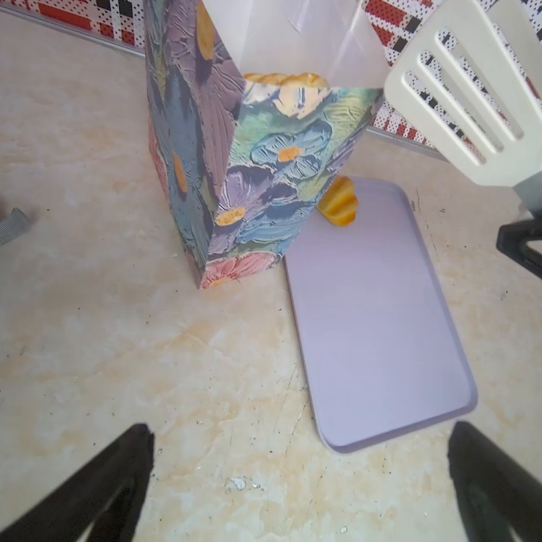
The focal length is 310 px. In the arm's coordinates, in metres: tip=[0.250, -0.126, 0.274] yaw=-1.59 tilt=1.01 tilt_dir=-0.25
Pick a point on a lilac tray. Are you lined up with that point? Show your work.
Lilac tray: at (389, 375)
Going straight down, the gripper lands at: (206, 447)
Gap right in the image: about 0.231 m
Gap up in the image: about 0.080 m
Image right, in the arm's axes = (cos(yaw), sin(yaw)) = (cos(-1.59), sin(-1.59)) = (-0.019, -1.000)
Image up, in the arm's axes = (-sin(yaw), cos(yaw)) = (1.000, -0.019)
Move = gap right * image right + gap up * image up = 0.231 * (-0.019, -1.000) + 0.080 * (1.000, -0.019) = (0.076, -0.233) m
Goal = tip + move = (0.250, -0.126) + (0.076, -0.233) = (0.326, -0.359) m
Length of the move = sqrt(0.076^2 + (-0.233)^2) = 0.245 m
Lined up (within 0.02 m)? 0.245 >= 0.02, so no
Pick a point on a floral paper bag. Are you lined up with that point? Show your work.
Floral paper bag: at (253, 145)
Going straight down, the gripper lands at: (206, 447)
Gap right in the image: about -0.016 m (measured in the arm's xy plane; from this camera angle, the point appears right of the landing spot)
Gap up in the image: about 0.157 m
Image right, in the arm's axes = (cos(yaw), sin(yaw)) = (cos(-1.59), sin(-1.59)) = (-0.019, -1.000)
Image up, in the arm's axes = (-sin(yaw), cos(yaw)) = (1.000, -0.019)
Move = gap right * image right + gap up * image up = -0.016 * (-0.019, -1.000) + 0.157 * (1.000, -0.019) = (0.157, 0.013) m
Goal = tip + move = (0.250, -0.126) + (0.157, 0.013) = (0.407, -0.113) m
Length of the move = sqrt(0.157^2 + 0.013^2) = 0.158 m
Lined up (within 0.02 m)? 0.158 >= 0.02, so no
